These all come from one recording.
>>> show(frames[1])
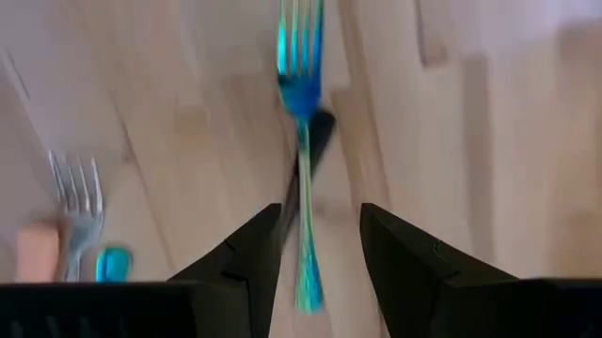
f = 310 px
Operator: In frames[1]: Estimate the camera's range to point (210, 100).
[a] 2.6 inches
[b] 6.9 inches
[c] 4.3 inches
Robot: [b]
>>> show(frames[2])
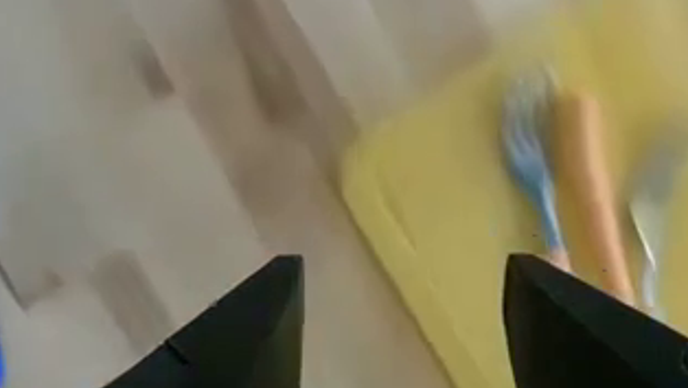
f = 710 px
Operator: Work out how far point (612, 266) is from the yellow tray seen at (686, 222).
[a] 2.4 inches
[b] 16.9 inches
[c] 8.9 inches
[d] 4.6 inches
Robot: [a]
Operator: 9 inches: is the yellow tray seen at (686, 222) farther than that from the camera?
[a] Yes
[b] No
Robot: [a]
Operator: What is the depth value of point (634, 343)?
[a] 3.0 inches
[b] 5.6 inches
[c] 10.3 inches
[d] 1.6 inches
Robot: [a]
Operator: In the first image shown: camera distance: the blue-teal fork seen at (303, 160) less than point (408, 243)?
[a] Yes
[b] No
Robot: [b]
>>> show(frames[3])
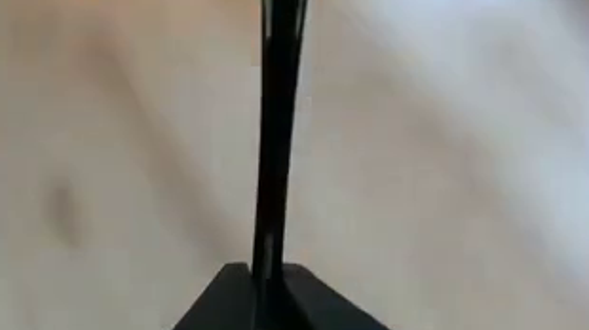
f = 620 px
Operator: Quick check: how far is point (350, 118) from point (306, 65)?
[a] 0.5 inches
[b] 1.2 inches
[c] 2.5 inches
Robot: [b]
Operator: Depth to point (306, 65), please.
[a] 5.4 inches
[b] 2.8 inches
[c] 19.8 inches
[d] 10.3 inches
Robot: [d]
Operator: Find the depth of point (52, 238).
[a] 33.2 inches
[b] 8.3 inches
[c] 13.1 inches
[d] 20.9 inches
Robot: [b]
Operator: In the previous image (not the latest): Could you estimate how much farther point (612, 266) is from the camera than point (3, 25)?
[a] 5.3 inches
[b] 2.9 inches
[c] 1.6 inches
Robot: [b]
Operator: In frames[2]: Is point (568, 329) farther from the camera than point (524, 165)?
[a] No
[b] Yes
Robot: [a]
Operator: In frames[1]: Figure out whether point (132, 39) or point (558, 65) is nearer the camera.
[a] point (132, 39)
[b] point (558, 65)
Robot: [a]
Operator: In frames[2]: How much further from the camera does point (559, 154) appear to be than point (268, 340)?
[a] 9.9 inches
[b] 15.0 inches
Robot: [a]
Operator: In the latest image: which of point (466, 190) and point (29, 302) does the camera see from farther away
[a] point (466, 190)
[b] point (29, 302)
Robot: [a]
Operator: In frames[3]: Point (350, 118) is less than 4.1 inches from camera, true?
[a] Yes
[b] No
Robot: [b]
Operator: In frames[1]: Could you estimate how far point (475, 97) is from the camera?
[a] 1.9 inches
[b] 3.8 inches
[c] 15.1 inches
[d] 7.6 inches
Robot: [d]
